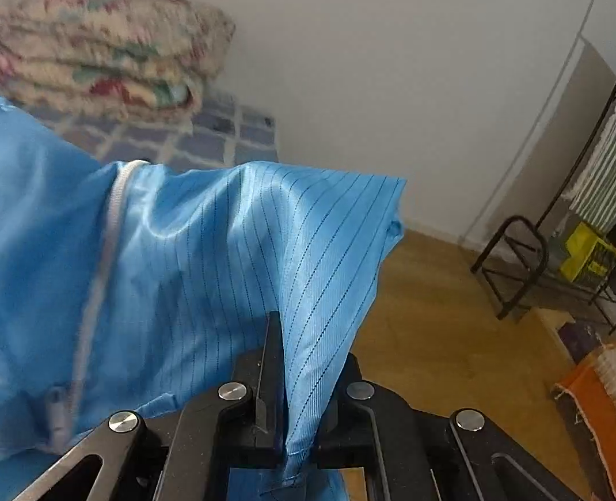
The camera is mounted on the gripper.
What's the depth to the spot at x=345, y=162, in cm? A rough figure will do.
157cm.
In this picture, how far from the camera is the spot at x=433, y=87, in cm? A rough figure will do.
140cm.
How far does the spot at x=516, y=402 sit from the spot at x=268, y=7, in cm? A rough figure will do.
170cm.
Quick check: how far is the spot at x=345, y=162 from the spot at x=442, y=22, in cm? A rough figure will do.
78cm.
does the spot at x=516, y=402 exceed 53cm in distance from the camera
Yes.
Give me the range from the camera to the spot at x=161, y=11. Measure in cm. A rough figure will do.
74cm.
